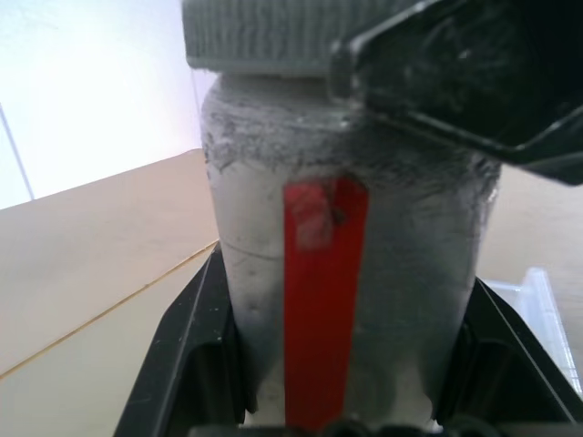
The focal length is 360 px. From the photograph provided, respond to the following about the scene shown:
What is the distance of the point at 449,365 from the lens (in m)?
0.064

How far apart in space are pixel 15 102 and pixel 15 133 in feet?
0.164

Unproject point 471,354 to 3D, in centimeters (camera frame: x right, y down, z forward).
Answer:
(3.1, 2.3, 6.0)

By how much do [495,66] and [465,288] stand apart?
3.4 cm

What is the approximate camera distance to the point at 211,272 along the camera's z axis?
0.238 feet

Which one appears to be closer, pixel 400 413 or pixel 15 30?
pixel 400 413

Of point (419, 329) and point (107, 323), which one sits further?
point (107, 323)

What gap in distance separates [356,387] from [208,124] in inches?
2.05

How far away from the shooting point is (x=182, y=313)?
0.209ft

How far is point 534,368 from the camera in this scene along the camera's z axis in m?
0.057

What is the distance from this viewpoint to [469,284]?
0.060 m

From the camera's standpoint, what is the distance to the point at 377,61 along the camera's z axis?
50 mm

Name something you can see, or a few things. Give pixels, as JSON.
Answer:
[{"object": "jar", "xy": [341, 282]}]

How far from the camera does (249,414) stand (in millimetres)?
70

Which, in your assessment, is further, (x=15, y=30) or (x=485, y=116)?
(x=15, y=30)

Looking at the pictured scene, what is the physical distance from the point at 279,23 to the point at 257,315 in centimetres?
4.5

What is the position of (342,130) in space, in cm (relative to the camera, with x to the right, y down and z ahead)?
(0.8, -1.4, 5.4)

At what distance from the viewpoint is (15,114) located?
1.875 feet
